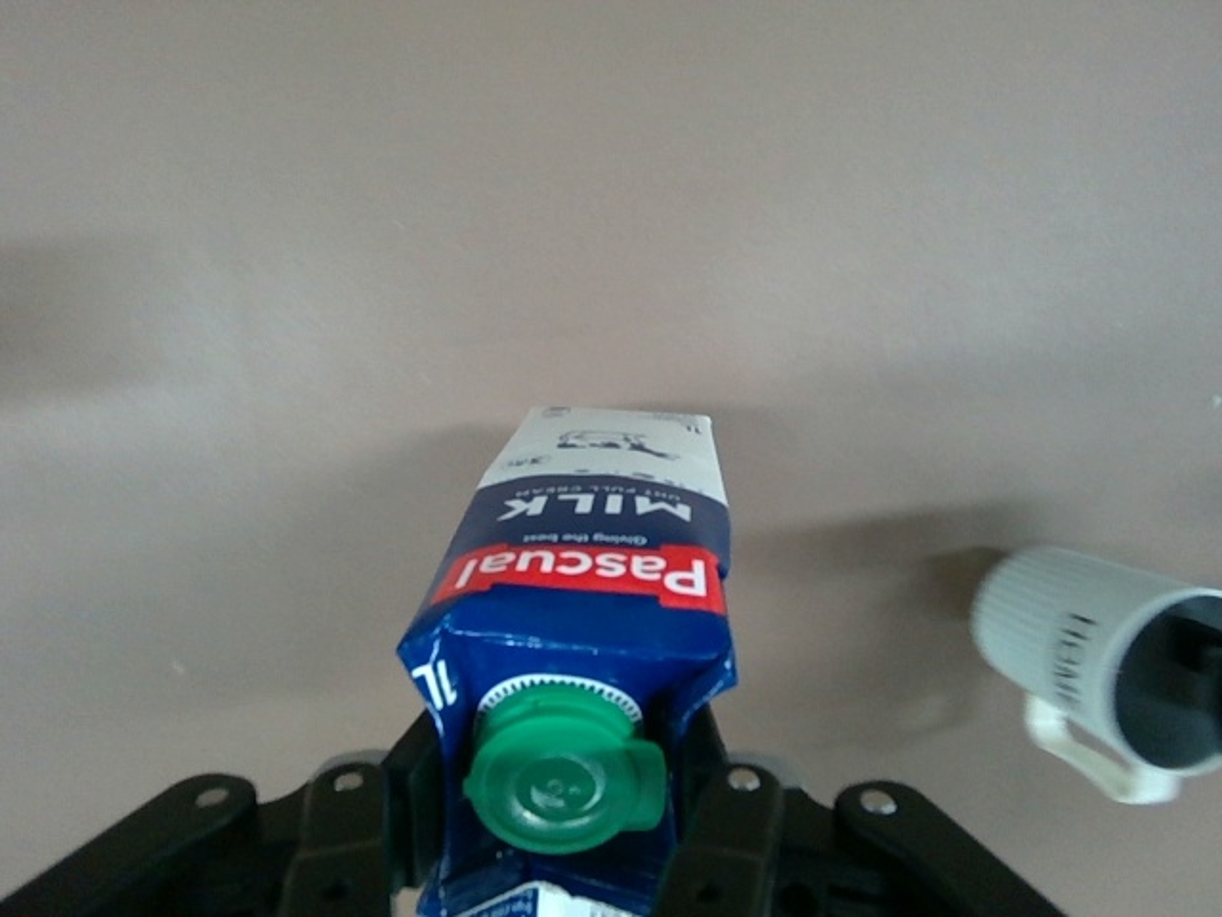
Q1. To make the cup as far from the camera as the green cap @ (562, 778), which way would the cup need to move, away from the camera or toward the camera?
a. away from the camera
b. toward the camera
A1. b

Q2. If this photo were mirrored left-to-right, would the green cap @ (562, 778) then appear to the left of the cup?
a. yes
b. no
A2. b

Q3. So that the arms' paths don't cross, which object should the right-hand arm in the image handle, the green cap @ (562, 778) or the cup?
a. the green cap
b. the cup
A3. b

Q4. Towing the cup and the green cap @ (562, 778) away from the lens together, is the green cap @ (562, 778) the trailing one?
a. yes
b. no
A4. a

